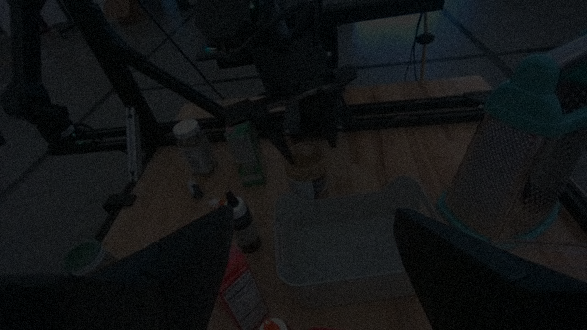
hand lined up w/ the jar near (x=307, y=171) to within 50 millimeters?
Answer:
no
